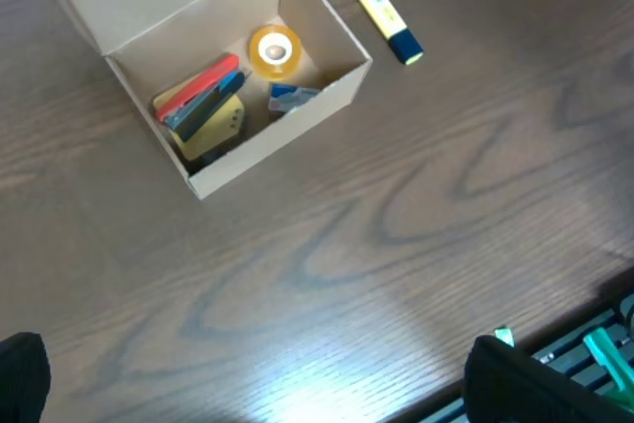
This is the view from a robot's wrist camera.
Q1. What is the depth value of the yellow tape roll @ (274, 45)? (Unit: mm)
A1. 489

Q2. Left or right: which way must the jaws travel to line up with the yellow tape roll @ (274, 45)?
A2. right

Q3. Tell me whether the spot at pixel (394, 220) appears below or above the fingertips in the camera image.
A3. above

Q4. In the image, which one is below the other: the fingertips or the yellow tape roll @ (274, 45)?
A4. the fingertips

